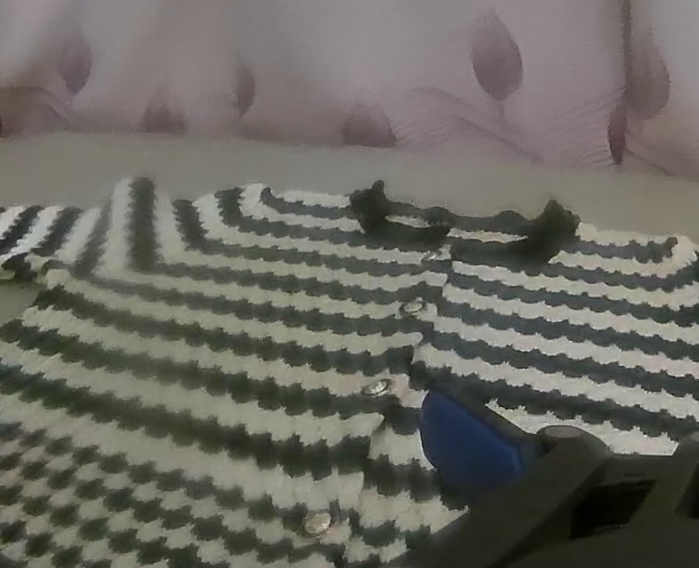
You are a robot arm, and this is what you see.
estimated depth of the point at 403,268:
0.445m
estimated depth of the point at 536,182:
0.616m
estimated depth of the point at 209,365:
0.349m
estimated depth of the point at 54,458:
0.282m
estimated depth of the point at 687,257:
0.452m
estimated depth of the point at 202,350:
0.359m
